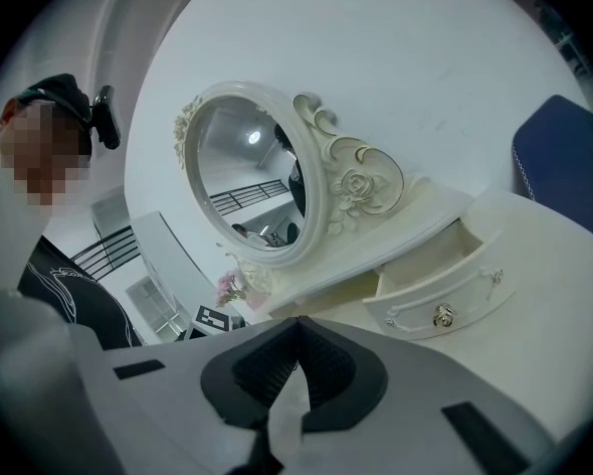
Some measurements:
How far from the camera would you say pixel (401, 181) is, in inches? Depth: 9.8 in.
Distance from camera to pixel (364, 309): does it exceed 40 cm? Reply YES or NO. NO
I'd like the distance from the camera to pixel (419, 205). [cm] It's about 22.8 cm away.
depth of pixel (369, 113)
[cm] The camera is 25.3 cm from pixel (369, 113).
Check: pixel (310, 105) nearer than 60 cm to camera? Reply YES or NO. YES
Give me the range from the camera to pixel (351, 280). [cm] Roughly 40.8 cm.
